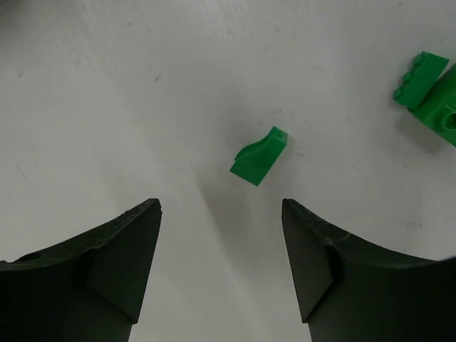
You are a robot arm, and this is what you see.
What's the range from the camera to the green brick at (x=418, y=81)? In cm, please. 12.6
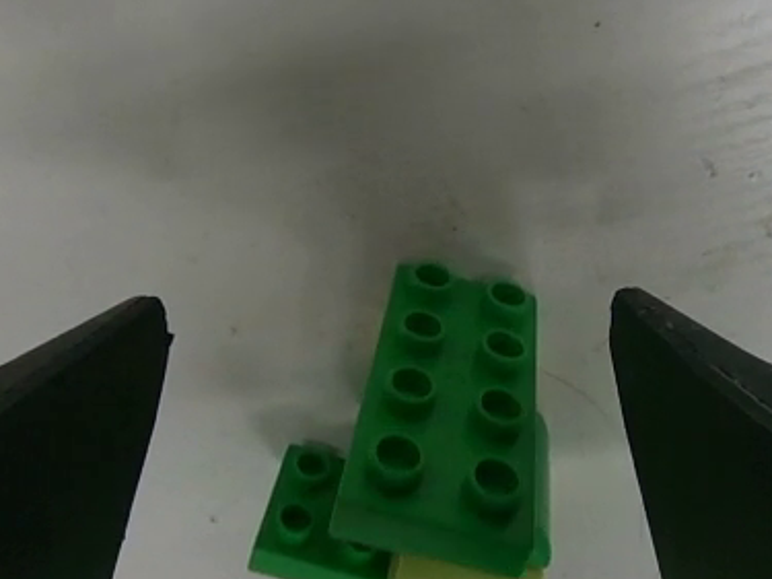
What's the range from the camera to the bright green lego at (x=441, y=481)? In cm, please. 13.2
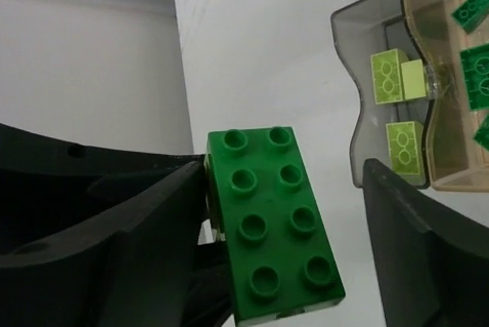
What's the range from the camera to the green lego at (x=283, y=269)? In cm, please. 11.2
